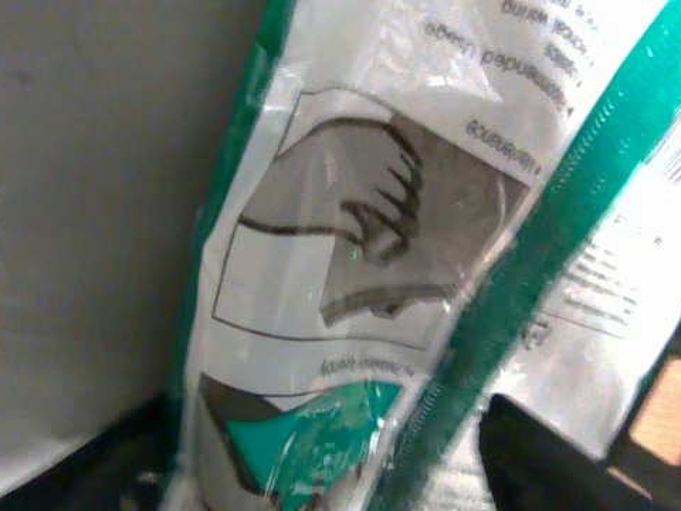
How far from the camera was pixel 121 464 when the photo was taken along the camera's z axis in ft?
0.219

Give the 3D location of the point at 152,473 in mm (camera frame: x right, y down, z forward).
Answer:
(-33, 38, 79)

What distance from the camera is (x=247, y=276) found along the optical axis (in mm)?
81

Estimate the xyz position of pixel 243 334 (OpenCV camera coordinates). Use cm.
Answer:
(-1.8, 1.4, 8.2)

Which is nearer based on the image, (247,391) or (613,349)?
(247,391)

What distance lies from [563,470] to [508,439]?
14mm

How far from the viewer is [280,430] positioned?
8.5 centimetres

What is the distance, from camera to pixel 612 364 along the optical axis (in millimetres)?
129

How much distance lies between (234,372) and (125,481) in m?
0.024

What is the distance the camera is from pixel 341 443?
0.088 m

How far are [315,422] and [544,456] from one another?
3.9cm

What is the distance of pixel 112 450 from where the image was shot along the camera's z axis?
0.067 metres

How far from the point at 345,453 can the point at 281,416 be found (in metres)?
0.015

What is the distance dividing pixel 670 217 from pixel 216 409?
0.410ft

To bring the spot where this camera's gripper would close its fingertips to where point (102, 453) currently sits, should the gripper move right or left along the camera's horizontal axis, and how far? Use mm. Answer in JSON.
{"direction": "left", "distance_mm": 31}

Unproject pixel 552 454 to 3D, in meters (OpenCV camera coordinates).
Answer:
(0.031, 0.029, 0.068)

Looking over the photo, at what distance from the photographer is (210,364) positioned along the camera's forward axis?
82mm

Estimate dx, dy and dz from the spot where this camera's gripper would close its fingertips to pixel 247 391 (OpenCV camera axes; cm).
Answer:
(-1.3, -0.9, -1.1)

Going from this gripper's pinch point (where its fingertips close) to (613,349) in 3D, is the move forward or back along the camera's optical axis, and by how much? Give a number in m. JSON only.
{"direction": "forward", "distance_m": 0.034}

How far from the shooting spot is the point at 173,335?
0.085 m

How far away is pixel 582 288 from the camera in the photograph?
4.80 inches

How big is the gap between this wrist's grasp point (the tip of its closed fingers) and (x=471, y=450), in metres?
0.040

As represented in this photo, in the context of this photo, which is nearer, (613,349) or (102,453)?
(102,453)

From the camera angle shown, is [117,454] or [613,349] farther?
[613,349]
